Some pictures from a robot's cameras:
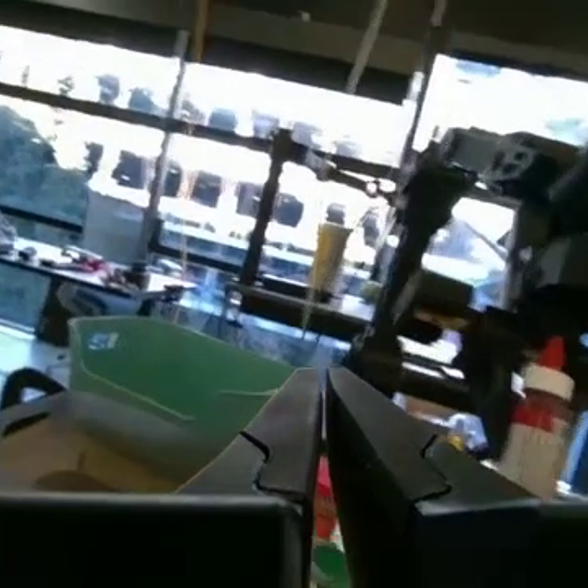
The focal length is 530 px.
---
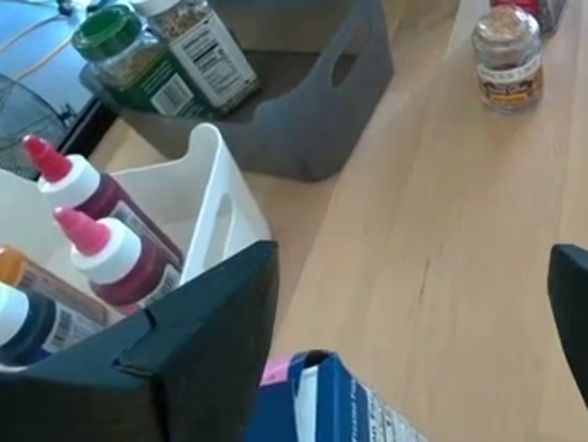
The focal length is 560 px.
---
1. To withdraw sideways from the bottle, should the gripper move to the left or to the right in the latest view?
Right
